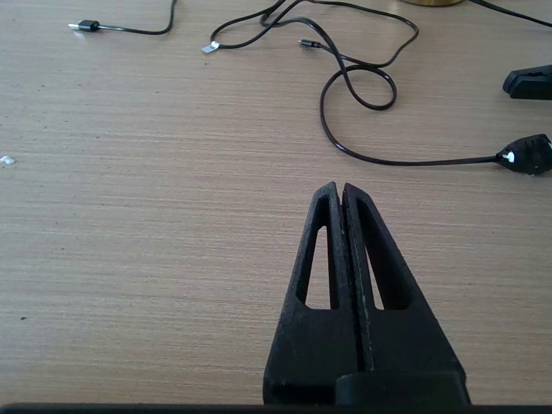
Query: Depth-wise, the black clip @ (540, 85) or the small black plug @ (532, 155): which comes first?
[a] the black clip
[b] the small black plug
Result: [b]
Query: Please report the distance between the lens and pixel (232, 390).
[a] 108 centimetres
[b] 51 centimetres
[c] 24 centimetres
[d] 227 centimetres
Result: [c]
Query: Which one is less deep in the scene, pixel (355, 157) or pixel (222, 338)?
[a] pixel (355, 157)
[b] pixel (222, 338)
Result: [b]
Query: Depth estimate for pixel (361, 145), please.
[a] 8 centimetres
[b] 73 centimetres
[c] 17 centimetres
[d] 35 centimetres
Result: [d]
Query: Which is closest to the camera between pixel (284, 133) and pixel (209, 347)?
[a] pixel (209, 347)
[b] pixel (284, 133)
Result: [a]
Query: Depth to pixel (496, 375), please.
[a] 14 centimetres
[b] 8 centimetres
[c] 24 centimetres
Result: [c]
